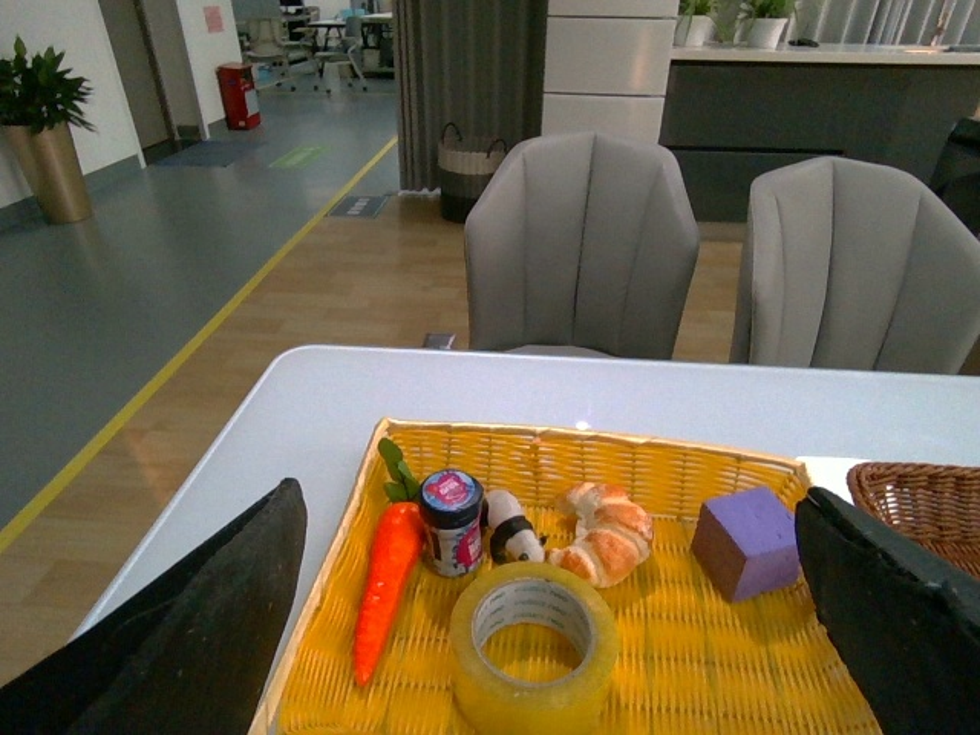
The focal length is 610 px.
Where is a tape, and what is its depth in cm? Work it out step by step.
Location: (529, 697)
Endpoints: (454, 649), (617, 649)
Apparent size = 617 − 454 = 163 px
Actual size ≈ 10.4 cm
Depth = focal length × actual size ÷ apparent size = 610 × 10.4 ÷ 163 = 38.9 cm
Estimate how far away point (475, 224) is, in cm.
107.9
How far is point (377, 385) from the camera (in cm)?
76.5
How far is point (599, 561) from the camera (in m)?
0.465
